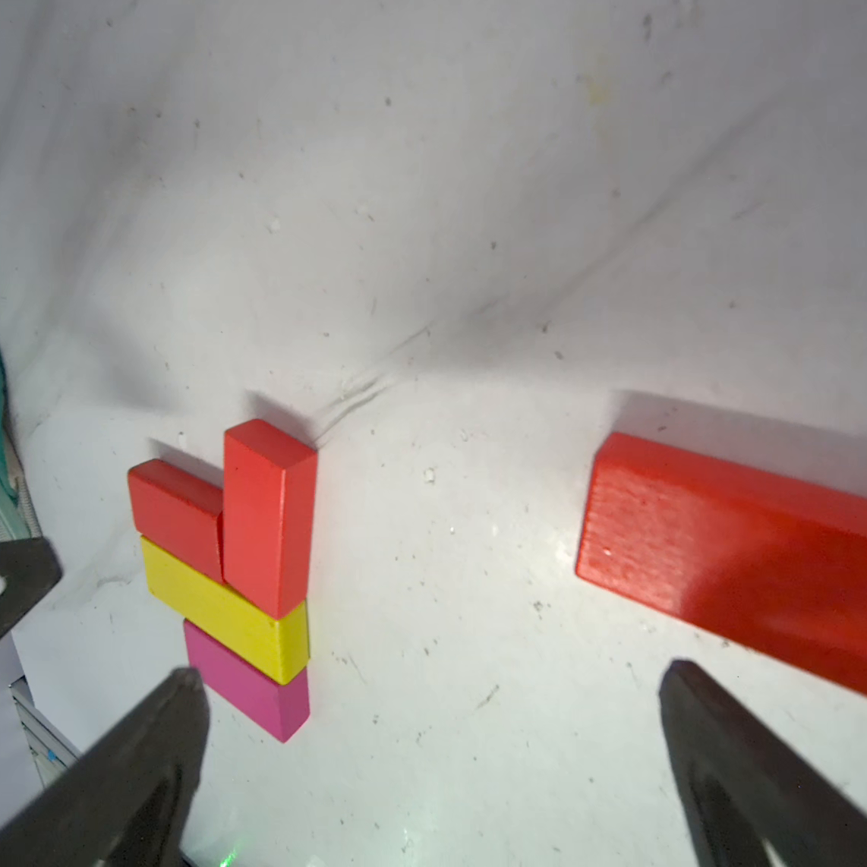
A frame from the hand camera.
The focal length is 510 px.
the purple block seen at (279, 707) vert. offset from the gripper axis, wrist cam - 0.100 m down.
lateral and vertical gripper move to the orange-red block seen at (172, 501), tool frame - 0.104 m left and 0.036 m down.
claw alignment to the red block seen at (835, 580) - 0.068 m right and 0.025 m up.
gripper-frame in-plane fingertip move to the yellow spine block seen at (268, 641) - 0.061 m left and 0.071 m down.
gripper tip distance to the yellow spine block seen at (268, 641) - 0.117 m.
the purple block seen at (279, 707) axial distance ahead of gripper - 0.065 m.
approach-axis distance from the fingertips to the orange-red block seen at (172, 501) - 0.102 m.
